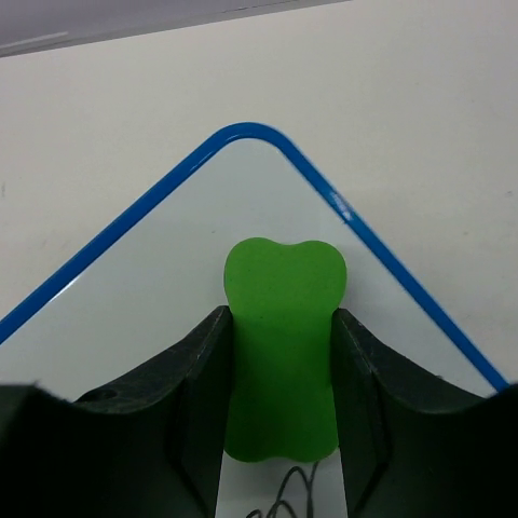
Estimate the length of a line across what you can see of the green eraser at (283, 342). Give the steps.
Physical size ≈ 6.7 cm
Edge pixels: (281, 456), (285, 244)
Size in pixels = √((285 - 281)² + (456 - 244)²) = 212 px
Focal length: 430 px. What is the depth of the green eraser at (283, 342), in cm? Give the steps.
Depth = focal length × physical size / size in pixels = 430 × 6.7 / 212 = 13.6 cm
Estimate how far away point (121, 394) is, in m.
0.075
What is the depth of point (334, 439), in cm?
13.2
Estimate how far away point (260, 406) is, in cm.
13.3
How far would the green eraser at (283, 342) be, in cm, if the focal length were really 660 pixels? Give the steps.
Depth = focal length × physical size / size in pixels = 660 × 6.7 / 212 = 20.9 cm
